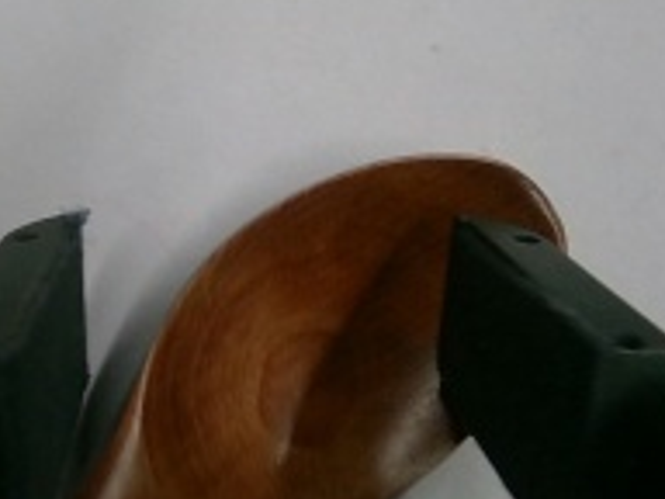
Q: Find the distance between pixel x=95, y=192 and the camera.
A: 11.9 cm
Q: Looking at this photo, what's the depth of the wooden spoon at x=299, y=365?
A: 9.6 cm
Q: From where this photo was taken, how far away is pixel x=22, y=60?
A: 12.4 cm
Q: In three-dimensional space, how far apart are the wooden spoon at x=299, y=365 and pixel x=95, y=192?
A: 4.8 cm
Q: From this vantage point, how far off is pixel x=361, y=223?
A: 10.2 cm
